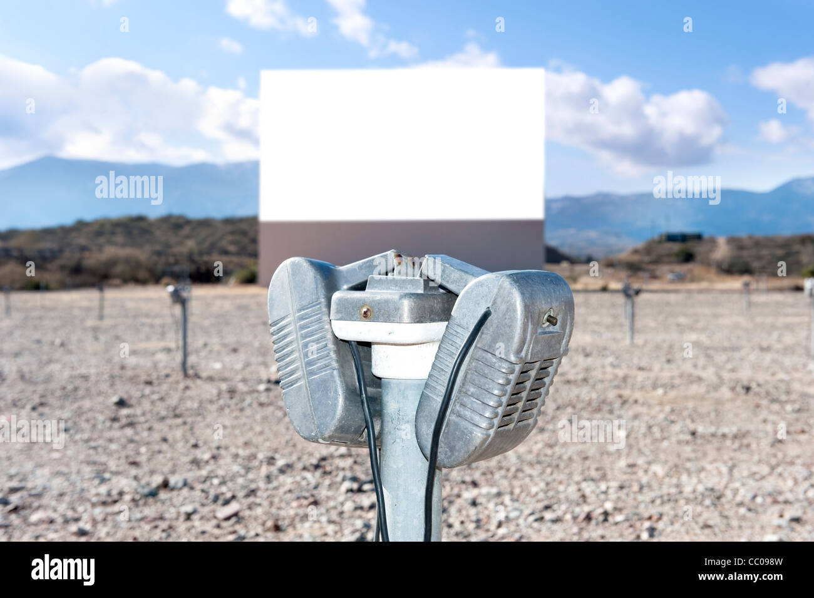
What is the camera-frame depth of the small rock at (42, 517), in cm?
372.1
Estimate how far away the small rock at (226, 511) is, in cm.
379.9
